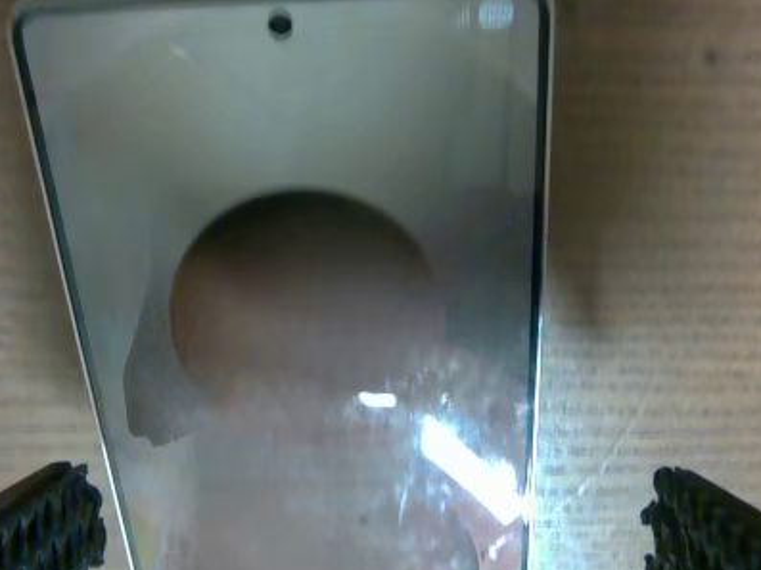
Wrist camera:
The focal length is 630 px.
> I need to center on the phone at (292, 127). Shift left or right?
Pretty sure it's left.
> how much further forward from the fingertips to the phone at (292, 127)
24 millimeters.
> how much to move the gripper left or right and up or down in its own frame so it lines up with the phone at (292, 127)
Move the gripper 14 millimeters left and 52 millimeters up.
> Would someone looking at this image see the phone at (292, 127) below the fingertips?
No.
